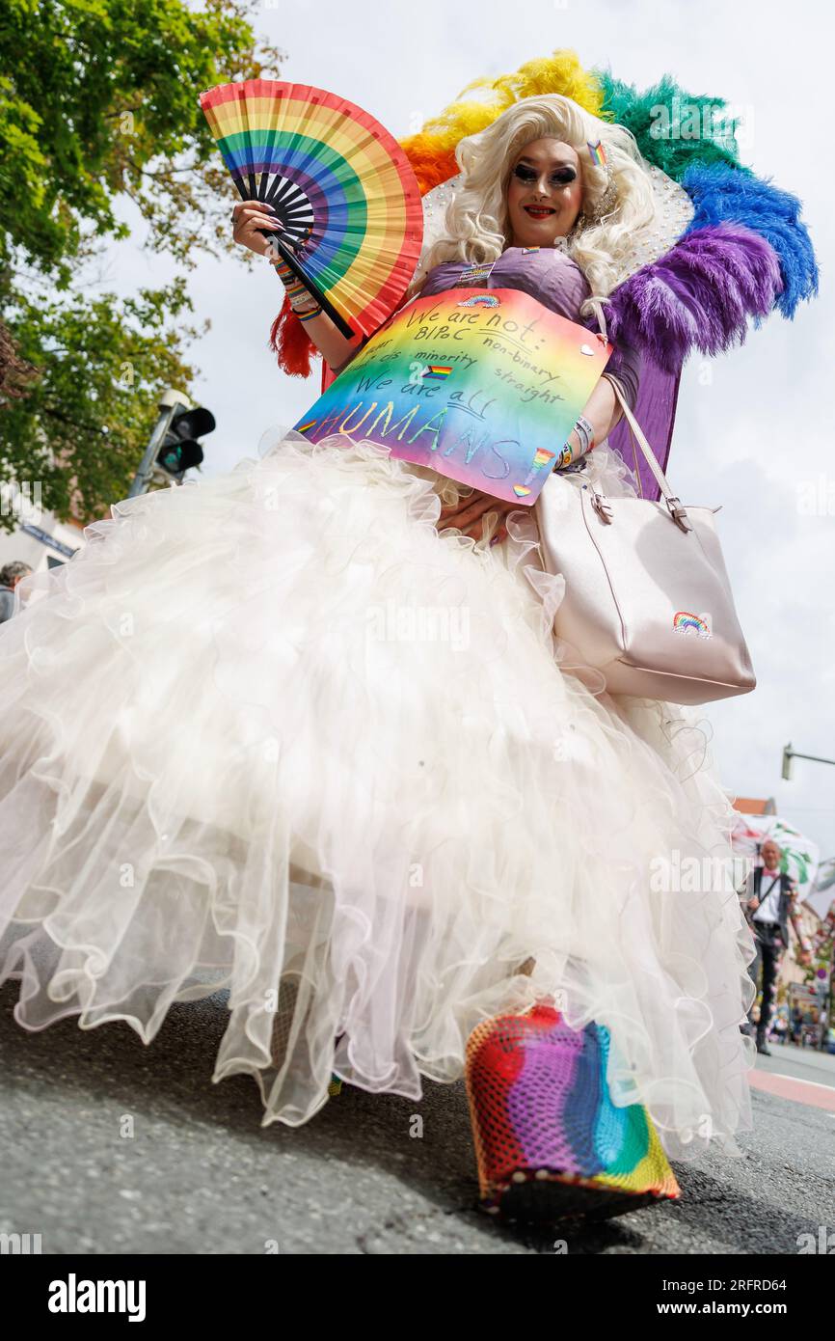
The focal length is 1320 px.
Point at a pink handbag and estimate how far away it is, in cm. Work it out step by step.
Location: (643, 588)
Opposite edges: (557, 472), (711, 700)
Apparent size = sqrt((711 - 557)^2 + (700 - 472)^2) = 275 px
True size: about 36.5 cm
Depth = focal length * true size / apparent size = 1320 * 36.5 / 275 = 175.2 cm
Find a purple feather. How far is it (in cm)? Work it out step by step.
Location: (697, 295)
Opposite edges: (611, 341), (775, 253)
Apparent size = sqrt((775 - 611)^2 + (341 - 253)^2) = 186 px
True size: about 28.7 cm
Depth = focal length * true size / apparent size = 1320 * 28.7 / 186 = 203.7 cm
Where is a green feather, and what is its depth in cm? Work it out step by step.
Location: (689, 116)
Opposite edges: (593, 74), (749, 169)
Apparent size = sqrt((749 - 593)^2 + (169 - 74)^2) = 183 px
True size: about 31.8 cm
Depth = focal length * true size / apparent size = 1320 * 31.8 / 183 = 229.4 cm
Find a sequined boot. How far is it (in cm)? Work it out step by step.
Location: (556, 1123)
Opposite edges: (484, 1021), (621, 1209)
Apparent size = sqrt((621 - 484)^2 + (1209 - 1021)^2) = 233 px
True size: about 24.6 cm
Depth = focal length * true size / apparent size = 1320 * 24.6 / 233 = 139.4 cm
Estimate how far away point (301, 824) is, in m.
1.431
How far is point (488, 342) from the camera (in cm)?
193.9
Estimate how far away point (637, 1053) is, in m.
1.455
